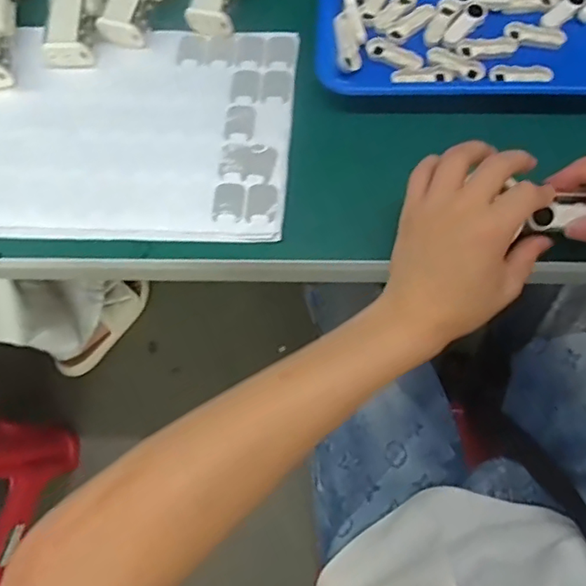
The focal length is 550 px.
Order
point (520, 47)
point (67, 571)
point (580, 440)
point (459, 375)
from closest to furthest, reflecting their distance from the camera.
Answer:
1. point (67, 571)
2. point (520, 47)
3. point (580, 440)
4. point (459, 375)

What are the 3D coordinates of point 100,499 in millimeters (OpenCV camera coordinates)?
(-90, 97, 278)

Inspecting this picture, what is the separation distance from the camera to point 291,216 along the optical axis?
43.4cm

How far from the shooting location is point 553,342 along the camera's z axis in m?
0.535

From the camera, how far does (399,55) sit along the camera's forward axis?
0.451 m

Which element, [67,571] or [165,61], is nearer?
[67,571]

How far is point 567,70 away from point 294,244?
0.274 meters

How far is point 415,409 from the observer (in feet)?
1.741

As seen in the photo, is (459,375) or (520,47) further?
(459,375)

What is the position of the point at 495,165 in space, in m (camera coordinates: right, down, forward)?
(0.124, -0.078, 0.321)

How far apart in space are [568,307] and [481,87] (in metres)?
0.246

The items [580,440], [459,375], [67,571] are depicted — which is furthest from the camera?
[459,375]

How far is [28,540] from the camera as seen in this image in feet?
0.921

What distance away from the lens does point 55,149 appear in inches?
18.40

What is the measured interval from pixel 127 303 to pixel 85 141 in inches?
28.04

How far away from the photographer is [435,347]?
13.13 inches

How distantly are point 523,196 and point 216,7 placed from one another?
1.031 ft

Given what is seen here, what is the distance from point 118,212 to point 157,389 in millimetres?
793

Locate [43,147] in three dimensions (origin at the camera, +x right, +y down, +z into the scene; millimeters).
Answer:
(-208, -123, 469)

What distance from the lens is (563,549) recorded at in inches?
18.04

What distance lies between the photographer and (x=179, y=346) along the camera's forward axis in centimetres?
116.5

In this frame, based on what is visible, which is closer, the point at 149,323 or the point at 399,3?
the point at 399,3

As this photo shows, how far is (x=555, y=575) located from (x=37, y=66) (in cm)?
61.4
